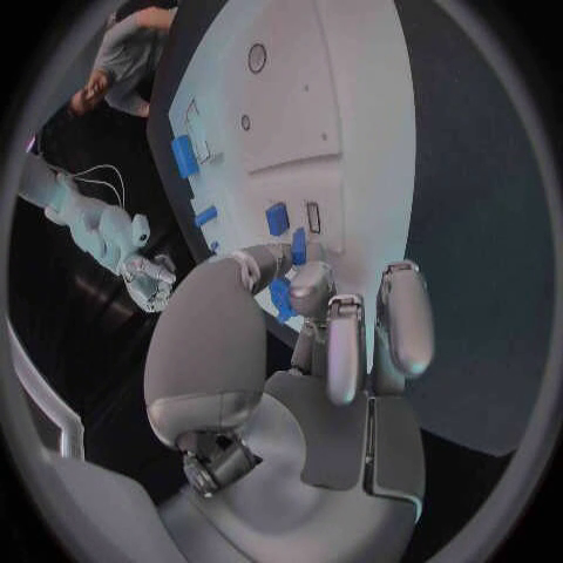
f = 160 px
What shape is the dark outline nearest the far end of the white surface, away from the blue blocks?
Circle

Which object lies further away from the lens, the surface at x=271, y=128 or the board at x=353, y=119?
The surface at x=271, y=128

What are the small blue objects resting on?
The blue objects are resting on a white tabletop.

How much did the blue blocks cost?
Can't tell from the photo.

